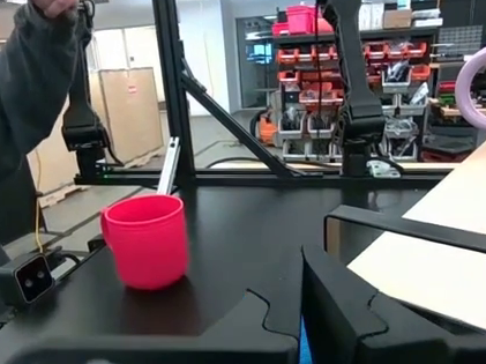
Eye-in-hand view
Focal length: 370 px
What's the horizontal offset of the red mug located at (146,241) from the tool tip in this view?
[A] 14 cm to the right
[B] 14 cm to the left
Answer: [B]
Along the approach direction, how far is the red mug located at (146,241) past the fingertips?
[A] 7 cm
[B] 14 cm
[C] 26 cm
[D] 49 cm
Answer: [C]
